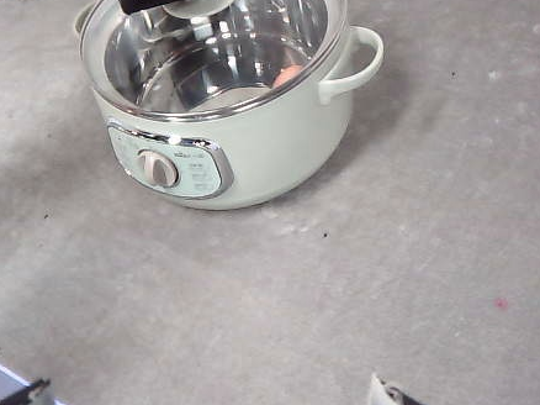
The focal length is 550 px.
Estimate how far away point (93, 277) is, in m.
0.547
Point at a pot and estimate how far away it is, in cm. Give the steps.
Location: (237, 164)
Opposite edges: (96, 101), (353, 101)
Size in pixels = 353 − 96 = 257 px
Physical size ≈ 22.9 cm
Depth = focal length × physical size / size in pixels = 550 × 22.9 / 257 = 49.0 cm
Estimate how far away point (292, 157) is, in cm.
49.2
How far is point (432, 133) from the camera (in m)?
0.549
